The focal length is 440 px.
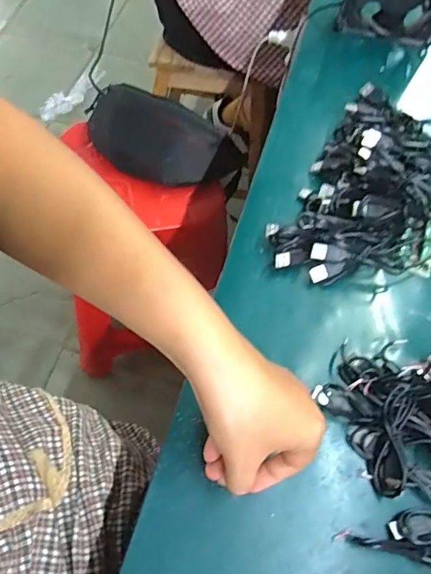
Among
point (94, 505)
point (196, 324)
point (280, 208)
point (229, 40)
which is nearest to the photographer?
point (196, 324)

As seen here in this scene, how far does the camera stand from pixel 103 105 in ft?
2.656

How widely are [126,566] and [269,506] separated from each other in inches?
4.59

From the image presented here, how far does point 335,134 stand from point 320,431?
0.357 m

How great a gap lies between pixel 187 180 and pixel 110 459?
0.509 m

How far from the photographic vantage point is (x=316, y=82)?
0.601 m

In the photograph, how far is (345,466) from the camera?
35.0 centimetres

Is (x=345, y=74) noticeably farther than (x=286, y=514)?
Yes

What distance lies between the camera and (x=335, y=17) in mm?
656

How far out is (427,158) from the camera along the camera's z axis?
1.687 ft

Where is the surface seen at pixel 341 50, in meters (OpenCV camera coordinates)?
(0.145, -0.281, 0.640)

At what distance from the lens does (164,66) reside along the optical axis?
1.063m

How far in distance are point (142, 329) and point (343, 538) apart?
0.224m

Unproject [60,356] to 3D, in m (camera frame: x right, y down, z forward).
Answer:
(-0.413, 0.187, 1.107)

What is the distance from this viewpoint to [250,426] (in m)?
0.264

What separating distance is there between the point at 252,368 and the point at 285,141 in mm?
355

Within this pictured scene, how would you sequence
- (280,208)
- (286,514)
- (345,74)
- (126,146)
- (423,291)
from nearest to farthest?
1. (286,514)
2. (423,291)
3. (280,208)
4. (345,74)
5. (126,146)

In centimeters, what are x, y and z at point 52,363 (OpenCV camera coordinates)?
(-44.2, 21.1, 112.5)

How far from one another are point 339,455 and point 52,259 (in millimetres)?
267

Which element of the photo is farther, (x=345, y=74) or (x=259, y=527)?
(x=345, y=74)

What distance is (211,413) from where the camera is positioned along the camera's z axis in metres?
0.261

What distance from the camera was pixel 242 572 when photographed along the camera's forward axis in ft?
0.975

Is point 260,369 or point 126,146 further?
point 126,146
